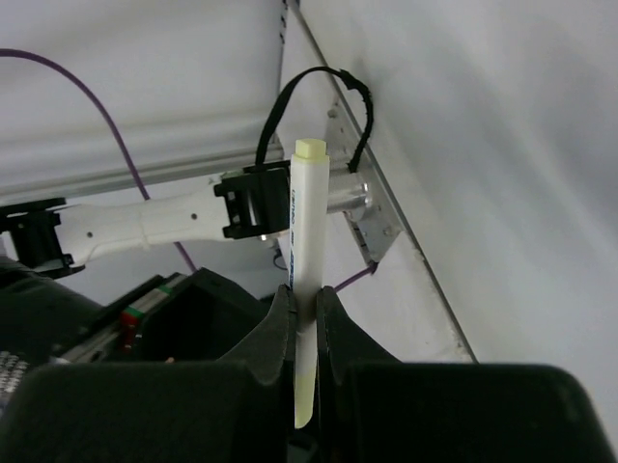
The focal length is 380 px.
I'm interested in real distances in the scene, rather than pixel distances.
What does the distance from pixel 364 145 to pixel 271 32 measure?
37.3 centimetres

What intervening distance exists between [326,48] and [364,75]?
111 millimetres

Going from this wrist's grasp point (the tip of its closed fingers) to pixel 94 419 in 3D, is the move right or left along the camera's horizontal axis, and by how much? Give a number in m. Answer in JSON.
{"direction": "left", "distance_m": 0.016}

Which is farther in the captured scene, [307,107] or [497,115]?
[307,107]

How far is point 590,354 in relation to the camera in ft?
0.74

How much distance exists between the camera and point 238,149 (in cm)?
89.0

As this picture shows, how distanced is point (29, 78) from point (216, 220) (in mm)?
466

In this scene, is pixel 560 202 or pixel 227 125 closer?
pixel 560 202

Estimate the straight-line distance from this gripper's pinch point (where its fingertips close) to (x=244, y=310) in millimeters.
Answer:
52

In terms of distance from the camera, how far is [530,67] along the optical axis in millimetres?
223

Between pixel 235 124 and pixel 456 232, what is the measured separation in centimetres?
63.0

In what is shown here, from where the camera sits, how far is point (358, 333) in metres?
0.09

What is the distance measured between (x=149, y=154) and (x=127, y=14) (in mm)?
309

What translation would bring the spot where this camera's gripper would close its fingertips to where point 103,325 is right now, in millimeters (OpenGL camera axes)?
(-86, -16, -9)

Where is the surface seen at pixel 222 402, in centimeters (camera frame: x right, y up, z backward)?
(-0.8, -1.4, -3.2)

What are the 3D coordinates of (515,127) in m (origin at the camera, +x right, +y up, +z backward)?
(0.128, 0.070, -0.243)

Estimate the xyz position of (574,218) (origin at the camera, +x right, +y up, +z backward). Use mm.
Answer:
(150, 10, -218)

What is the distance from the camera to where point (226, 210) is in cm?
40.7

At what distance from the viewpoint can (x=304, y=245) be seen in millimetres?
133

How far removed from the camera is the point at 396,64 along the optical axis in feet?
1.16

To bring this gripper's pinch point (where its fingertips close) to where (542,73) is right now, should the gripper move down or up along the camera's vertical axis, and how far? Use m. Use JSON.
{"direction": "up", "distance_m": 0.116}

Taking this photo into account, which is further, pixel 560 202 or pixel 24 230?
pixel 24 230

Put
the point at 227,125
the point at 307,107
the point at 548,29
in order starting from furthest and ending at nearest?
the point at 227,125
the point at 307,107
the point at 548,29

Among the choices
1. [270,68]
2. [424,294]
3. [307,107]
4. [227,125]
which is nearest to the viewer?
[424,294]

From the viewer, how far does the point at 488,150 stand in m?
0.27

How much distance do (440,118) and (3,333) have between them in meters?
0.31

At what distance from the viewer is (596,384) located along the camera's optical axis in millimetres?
228
